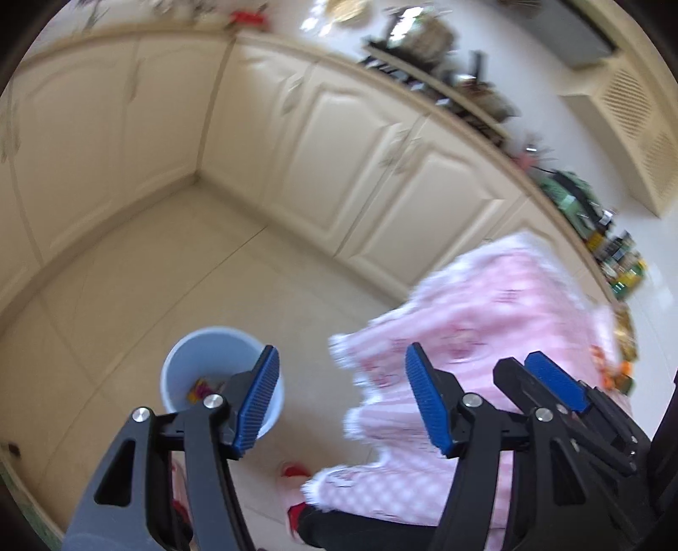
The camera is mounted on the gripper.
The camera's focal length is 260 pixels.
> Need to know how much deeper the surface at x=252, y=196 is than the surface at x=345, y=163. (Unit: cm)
~21.8 centimetres
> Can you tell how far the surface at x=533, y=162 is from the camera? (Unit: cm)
~87.6 centimetres
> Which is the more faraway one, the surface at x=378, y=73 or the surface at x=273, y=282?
the surface at x=273, y=282
